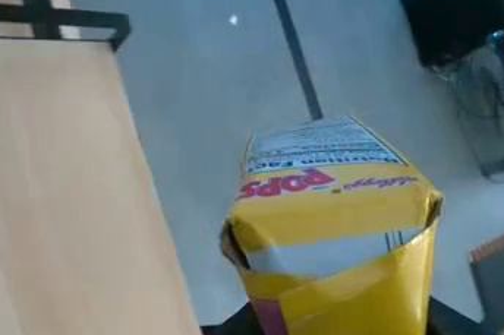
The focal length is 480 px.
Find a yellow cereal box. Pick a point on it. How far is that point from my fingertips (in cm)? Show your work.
Where the fingertips would meet: pixel (348, 308), depth ≈ 10.9 cm
Yellow cereal box: pixel (336, 285), depth ≈ 7.0 cm
Ahead = object depth - fingertip depth = 7.0 - 10.9 = -3.9 cm
Right of the fingertips ≈ -0.6 cm
Down from the fingertips ≈ -1.0 cm
Distance = √(ahead² + right² + down²) = √((-3.9)² + (-0.6)² + (-1.0)²) = 4.1 cm
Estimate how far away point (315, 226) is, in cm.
7.3
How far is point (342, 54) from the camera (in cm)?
216.6
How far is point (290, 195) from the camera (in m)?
0.08
